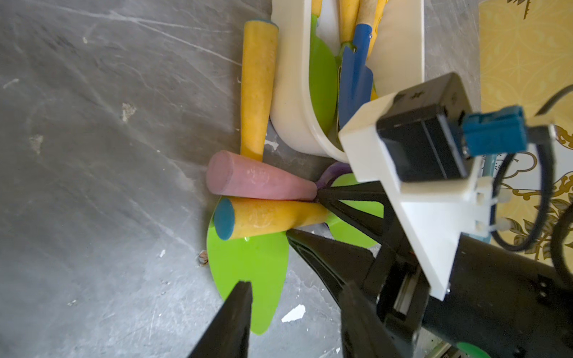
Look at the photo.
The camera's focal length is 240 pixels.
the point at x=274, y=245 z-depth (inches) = 8.2
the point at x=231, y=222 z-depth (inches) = 6.3
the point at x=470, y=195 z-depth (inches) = 3.5
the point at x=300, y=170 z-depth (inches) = 9.0
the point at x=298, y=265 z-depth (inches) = 9.0
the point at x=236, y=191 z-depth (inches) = 6.2
